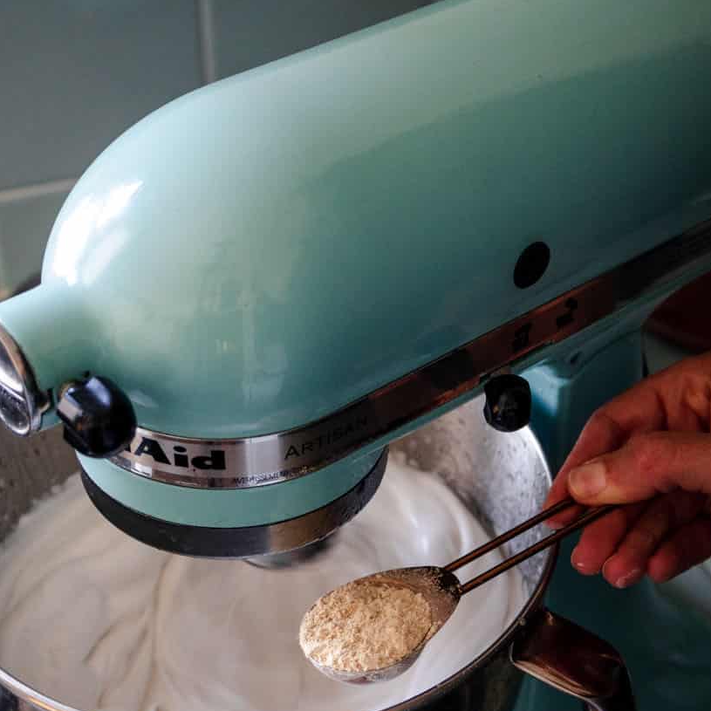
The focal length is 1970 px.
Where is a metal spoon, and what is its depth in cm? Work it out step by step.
Pixel: (450, 586)
Endpoints: (319, 670), (615, 505)
Apparent span = sqrt((615 - 319)**2 + (670 - 505)**2) = 339 px
Physical span ~ 11.7 cm
Distance = focal length * physical span / apparent span = 1970 * 11.7 / 339 = 68.0 cm
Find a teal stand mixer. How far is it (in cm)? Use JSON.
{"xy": [353, 348], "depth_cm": 59.1}
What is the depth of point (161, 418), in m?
0.584
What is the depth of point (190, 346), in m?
0.571
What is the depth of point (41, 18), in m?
0.964
